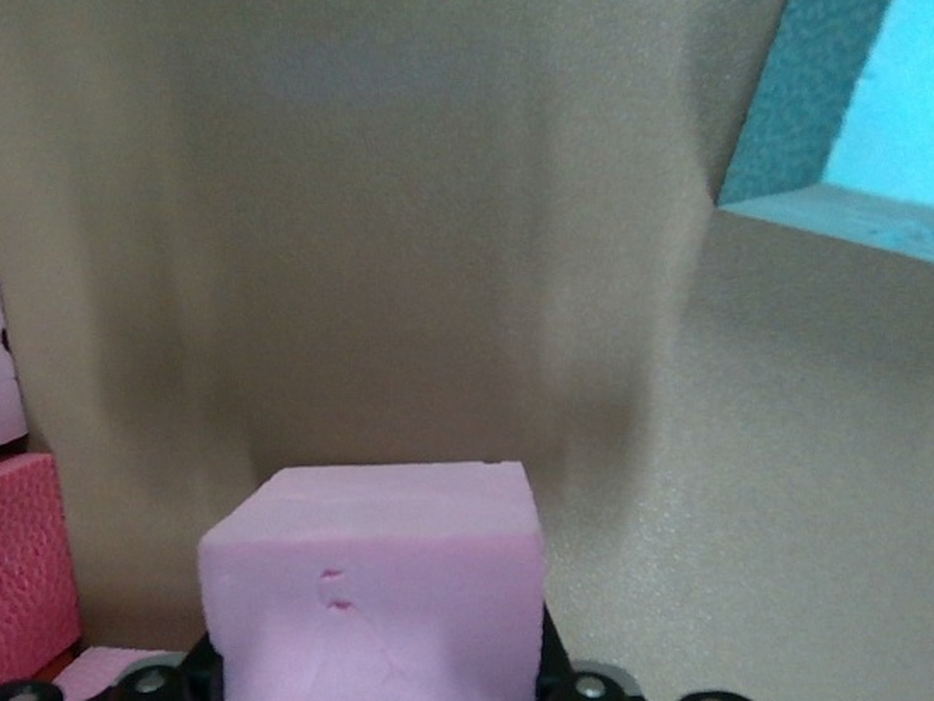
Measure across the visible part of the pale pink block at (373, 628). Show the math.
True size ≈ 6.1 cm
Opposite edges: (210, 628), (540, 628)
Apparent size = 540 - 210 = 330 px
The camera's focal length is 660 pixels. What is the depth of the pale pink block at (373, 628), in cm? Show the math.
Depth = focal length × true size / apparent size = 660 × 6.1 / 330 = 12.2 cm
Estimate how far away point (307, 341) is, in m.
0.172
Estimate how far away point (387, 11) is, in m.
0.153
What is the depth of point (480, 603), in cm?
11.6
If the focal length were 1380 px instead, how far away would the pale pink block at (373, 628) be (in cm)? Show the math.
Depth = focal length × true size / apparent size = 1380 × 6.1 / 330 = 25.5 cm
